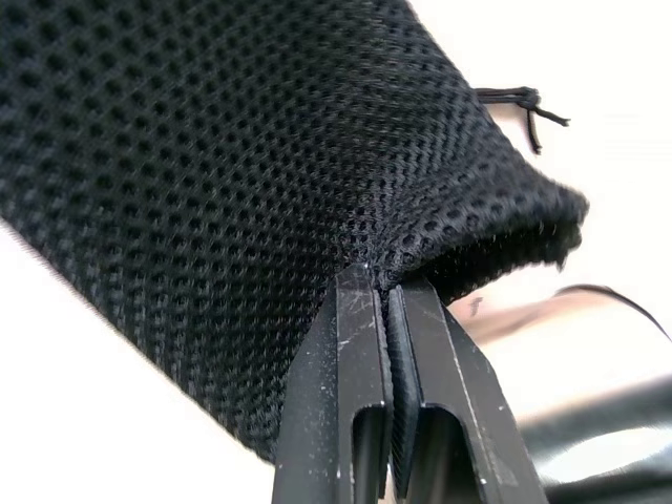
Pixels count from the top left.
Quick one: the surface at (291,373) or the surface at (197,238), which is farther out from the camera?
The surface at (197,238).
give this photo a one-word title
pinched
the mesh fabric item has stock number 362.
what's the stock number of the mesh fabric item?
its stock number is 362.
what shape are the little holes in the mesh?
they're small and roughly round or oval.
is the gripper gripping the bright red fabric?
it's gripping fabric, but the fabric is black, not red.
